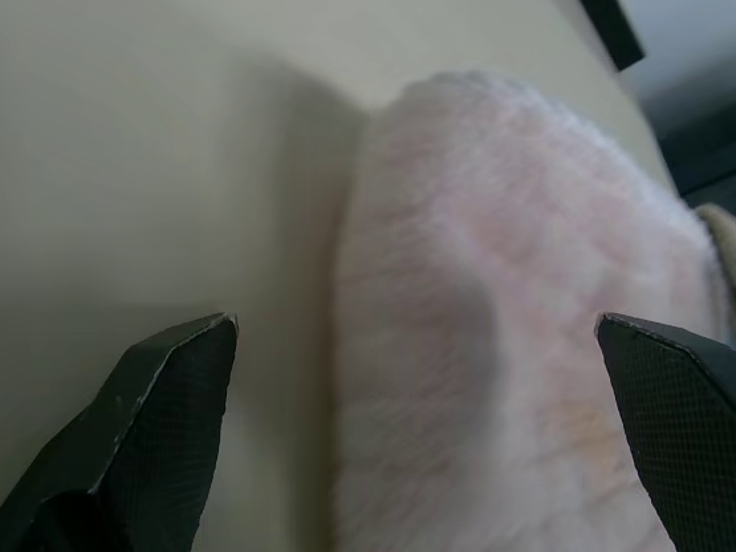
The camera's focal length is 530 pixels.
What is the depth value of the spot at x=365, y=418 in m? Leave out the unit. 0.093
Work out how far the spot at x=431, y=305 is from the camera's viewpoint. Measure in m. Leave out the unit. 0.100
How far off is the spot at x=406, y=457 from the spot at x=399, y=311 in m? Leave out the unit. 0.026
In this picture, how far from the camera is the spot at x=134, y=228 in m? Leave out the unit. 0.095
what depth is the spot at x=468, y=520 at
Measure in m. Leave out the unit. 0.095
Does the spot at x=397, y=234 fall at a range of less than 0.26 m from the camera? Yes
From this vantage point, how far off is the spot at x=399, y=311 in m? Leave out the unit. 0.099
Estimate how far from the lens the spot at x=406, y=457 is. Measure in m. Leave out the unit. 0.090
